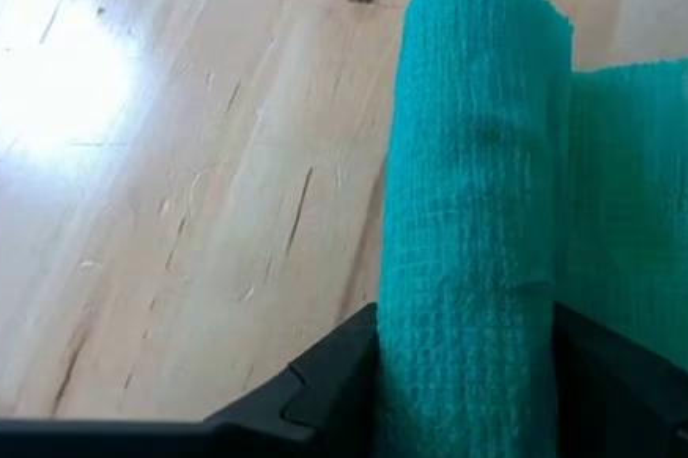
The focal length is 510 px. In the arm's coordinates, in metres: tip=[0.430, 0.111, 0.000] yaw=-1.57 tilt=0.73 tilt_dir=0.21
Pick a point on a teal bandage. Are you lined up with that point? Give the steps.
Teal bandage: at (476, 232)
Where the gripper would land if it went straight down: (454, 324)
Error right in the image ~ 0.007 m
Error up in the image ~ 0.010 m
Image right, in the arm's axes = (cos(yaw), sin(yaw)) = (cos(-1.57), sin(-1.57)) = (0.001, -1.000)
Image up, in the arm's axes = (-sin(yaw), cos(yaw)) = (1.000, 0.001)
Move = error right * image right + error up * image up = 0.007 * (0.001, -1.000) + 0.010 * (1.000, 0.001) = (0.010, -0.007) m
Goal = tip + move = (0.430, 0.111) + (0.010, -0.007) = (0.440, 0.104) m
Length of the move = sqrt(0.010**2 + (-0.007)**2) = 0.012 m
Lined up (within 0.02 m)? 0.012 < 0.02, so yes
